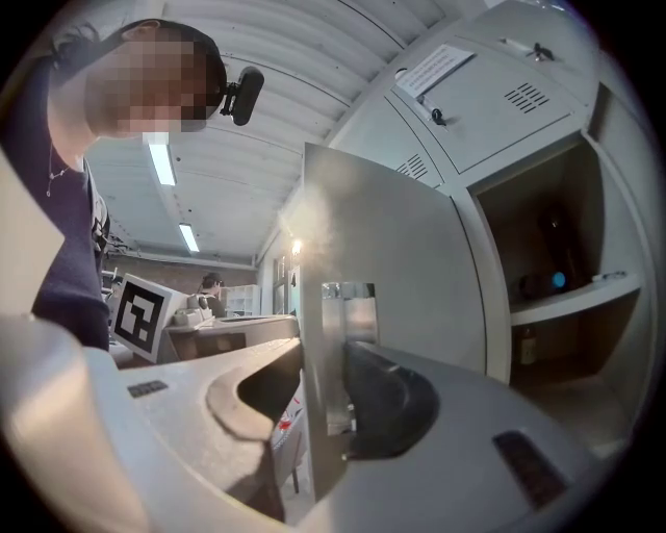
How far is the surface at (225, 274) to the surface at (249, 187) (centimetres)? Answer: 311.8 cm
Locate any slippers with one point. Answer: no slippers in view
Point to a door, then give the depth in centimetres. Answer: (416, 271), 12.9 cm
